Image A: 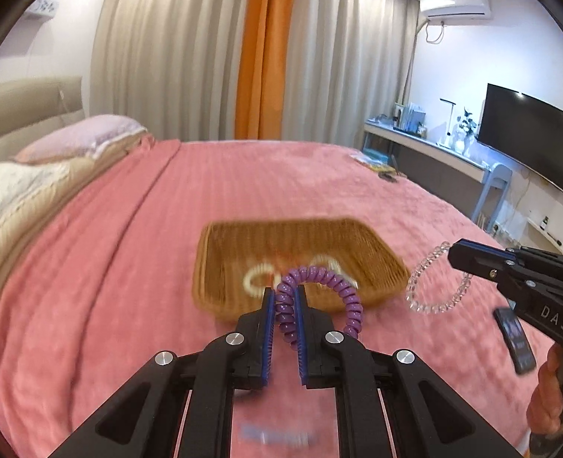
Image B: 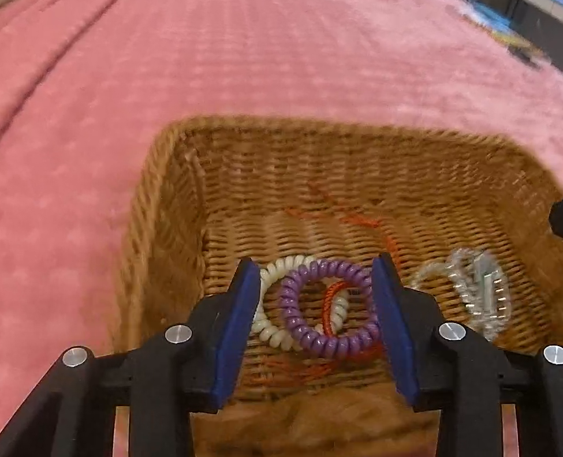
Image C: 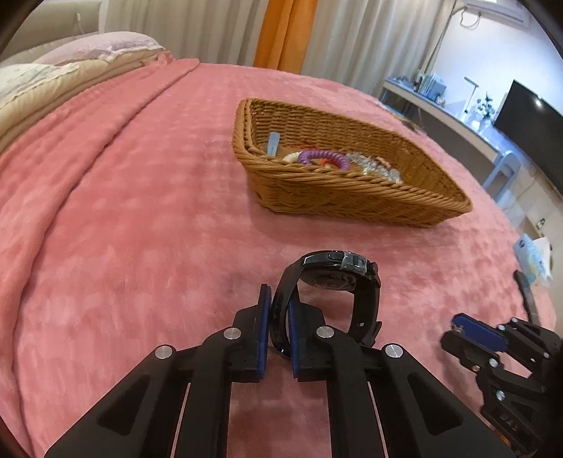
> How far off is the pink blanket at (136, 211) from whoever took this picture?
Roughly 16.0 cm from the viewpoint.
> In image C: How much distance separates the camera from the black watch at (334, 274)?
The depth is 11.3 cm.
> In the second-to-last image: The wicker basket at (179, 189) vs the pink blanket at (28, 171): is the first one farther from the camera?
no
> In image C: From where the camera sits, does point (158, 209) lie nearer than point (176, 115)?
yes
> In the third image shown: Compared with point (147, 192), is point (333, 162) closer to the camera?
no
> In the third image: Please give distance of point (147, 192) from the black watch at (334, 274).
About 17.7 cm, straight-line.
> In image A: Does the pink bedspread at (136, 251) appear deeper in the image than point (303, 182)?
no
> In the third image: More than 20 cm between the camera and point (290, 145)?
yes
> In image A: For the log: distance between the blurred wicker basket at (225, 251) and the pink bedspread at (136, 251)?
Estimated: 17.7 cm.
